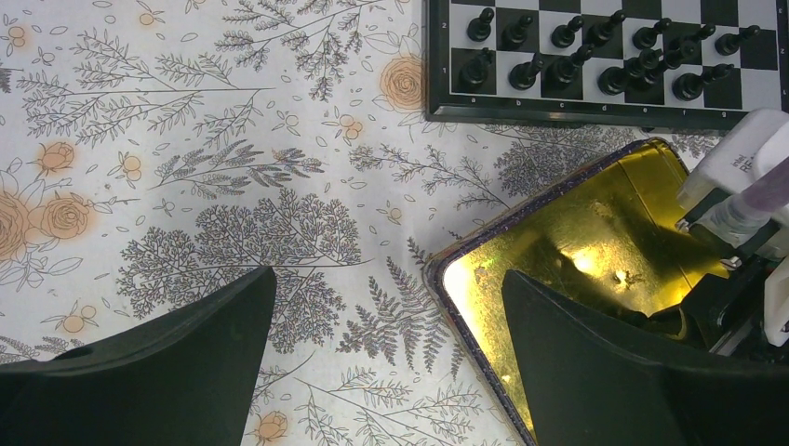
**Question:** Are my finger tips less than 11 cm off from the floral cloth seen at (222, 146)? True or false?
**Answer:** False

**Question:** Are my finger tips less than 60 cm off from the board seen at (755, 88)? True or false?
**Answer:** True

